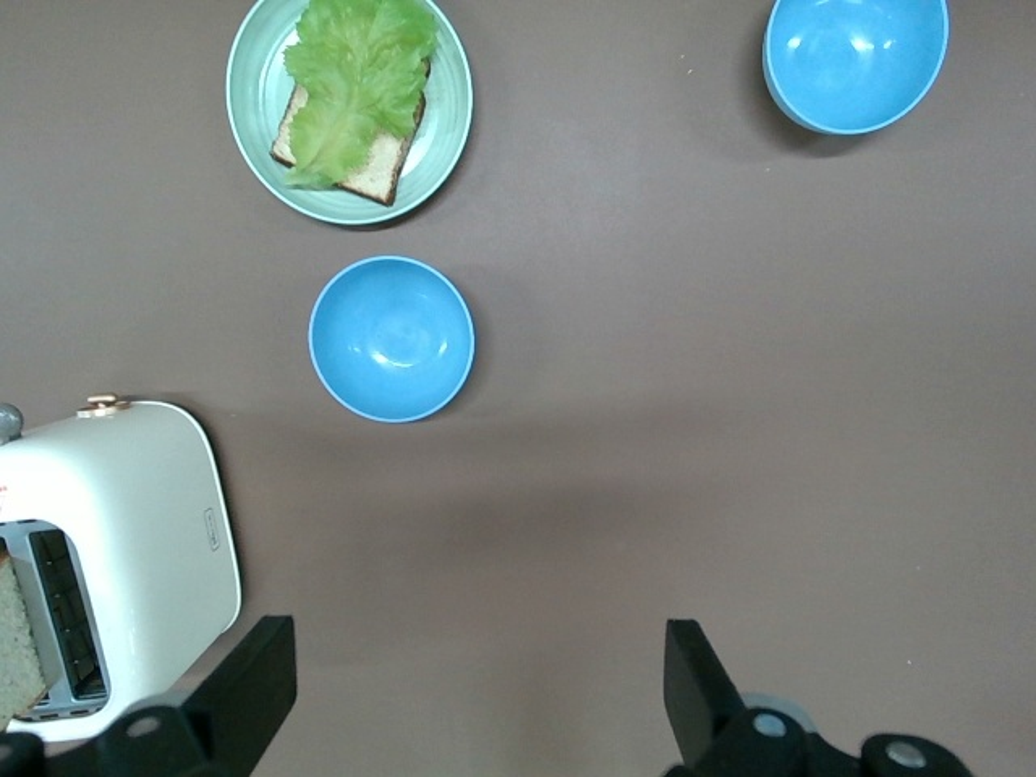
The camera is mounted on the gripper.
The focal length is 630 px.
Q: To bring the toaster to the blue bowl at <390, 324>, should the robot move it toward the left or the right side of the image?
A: right
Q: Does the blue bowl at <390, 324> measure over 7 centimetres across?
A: yes
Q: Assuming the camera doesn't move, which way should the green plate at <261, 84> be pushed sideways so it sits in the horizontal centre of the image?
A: right
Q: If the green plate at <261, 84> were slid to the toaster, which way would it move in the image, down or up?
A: down
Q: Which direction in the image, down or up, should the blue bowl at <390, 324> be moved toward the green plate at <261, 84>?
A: up
